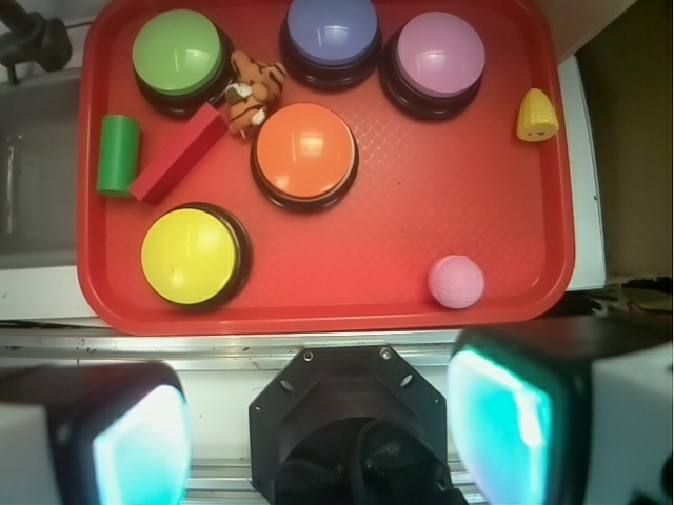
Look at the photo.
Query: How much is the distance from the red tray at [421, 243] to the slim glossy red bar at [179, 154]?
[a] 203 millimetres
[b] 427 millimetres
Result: [a]
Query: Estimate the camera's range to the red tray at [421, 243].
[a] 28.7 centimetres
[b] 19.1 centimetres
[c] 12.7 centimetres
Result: [a]
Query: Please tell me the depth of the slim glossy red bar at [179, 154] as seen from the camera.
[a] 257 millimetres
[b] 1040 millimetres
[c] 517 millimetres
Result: [a]
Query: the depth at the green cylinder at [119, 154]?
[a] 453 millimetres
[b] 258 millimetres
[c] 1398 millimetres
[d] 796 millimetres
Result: [b]
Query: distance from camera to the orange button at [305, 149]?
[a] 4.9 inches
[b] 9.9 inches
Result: [b]
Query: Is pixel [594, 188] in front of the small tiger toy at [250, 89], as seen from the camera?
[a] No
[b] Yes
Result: [a]
